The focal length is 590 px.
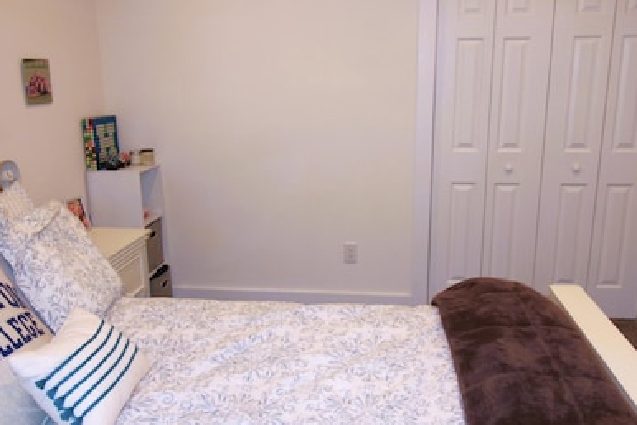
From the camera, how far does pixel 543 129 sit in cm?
321

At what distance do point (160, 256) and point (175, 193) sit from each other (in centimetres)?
38

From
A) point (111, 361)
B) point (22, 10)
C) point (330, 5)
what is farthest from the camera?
point (330, 5)

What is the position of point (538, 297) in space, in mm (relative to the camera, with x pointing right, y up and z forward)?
(717, -277, 1919)

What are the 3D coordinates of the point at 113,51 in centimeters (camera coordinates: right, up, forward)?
(-115, 90, 337)

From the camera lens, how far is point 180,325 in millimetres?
1870

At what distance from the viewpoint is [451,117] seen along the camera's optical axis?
3249 millimetres

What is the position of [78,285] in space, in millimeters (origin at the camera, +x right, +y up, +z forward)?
(-708, -218, 1755)

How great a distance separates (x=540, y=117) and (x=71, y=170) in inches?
97.6

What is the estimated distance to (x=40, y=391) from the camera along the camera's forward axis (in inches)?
49.4

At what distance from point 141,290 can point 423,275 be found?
1.56 meters

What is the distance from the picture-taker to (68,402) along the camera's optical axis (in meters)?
1.26

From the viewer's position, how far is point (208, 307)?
80.2 inches

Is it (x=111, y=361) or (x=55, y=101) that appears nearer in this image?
(x=111, y=361)

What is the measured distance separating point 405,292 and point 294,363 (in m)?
1.95

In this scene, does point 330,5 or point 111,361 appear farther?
point 330,5

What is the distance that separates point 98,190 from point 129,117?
49 cm

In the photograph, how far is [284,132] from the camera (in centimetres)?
334

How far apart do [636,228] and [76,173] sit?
3028 mm

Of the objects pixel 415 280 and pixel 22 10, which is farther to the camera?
pixel 415 280

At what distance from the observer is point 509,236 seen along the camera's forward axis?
3361mm

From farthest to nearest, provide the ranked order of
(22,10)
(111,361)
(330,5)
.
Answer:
(330,5) > (22,10) > (111,361)

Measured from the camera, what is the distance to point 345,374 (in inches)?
61.1
